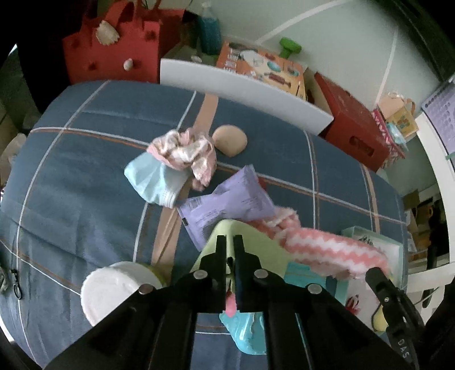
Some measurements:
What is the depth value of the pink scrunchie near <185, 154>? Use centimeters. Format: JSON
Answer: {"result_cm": 17.2}
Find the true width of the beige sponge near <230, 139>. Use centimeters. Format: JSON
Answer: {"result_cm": 5.1}
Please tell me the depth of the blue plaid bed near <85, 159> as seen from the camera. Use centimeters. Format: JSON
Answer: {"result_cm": 17.8}
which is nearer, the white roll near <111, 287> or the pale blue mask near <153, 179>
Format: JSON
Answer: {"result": "white roll"}
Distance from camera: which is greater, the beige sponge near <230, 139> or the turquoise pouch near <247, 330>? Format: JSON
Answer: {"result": "beige sponge"}
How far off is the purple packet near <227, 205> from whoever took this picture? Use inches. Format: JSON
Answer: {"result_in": 6.9}
